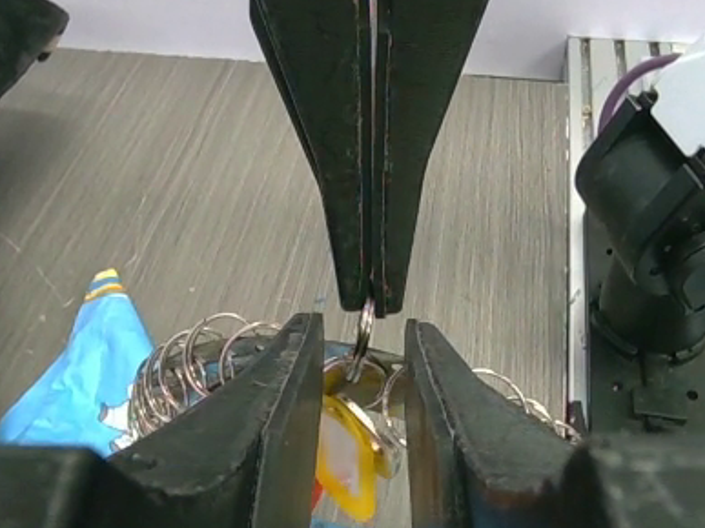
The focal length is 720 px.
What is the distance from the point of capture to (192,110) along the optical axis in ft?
1.97

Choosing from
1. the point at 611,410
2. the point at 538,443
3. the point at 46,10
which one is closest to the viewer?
the point at 538,443

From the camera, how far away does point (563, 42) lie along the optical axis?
64.3 cm

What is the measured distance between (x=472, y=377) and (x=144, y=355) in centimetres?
35.2

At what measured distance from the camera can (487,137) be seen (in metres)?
0.56

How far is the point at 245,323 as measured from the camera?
0.45 metres

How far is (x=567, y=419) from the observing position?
39.7 cm

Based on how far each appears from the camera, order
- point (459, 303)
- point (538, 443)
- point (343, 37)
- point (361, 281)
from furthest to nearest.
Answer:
point (459, 303), point (361, 281), point (343, 37), point (538, 443)

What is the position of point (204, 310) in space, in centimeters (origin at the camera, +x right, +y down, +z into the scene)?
(-9.5, 3.0, 46.4)

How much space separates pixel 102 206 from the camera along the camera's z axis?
53.3 cm

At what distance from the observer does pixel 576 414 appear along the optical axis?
0.40 meters

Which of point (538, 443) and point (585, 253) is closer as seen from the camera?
point (538, 443)

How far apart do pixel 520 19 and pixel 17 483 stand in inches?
26.08

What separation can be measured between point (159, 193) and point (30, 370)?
0.16 meters

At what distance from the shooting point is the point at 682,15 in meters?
0.60

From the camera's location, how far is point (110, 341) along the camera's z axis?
0.43 m

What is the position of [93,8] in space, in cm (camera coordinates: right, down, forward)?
(-25.8, -25.6, 71.1)

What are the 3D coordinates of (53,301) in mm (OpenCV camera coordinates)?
(-198, 25, 477)

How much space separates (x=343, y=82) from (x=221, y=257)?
382 mm

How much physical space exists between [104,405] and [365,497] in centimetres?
28.4

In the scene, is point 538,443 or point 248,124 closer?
point 538,443

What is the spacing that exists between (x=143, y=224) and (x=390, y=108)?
42.4 cm

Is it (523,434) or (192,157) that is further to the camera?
(192,157)
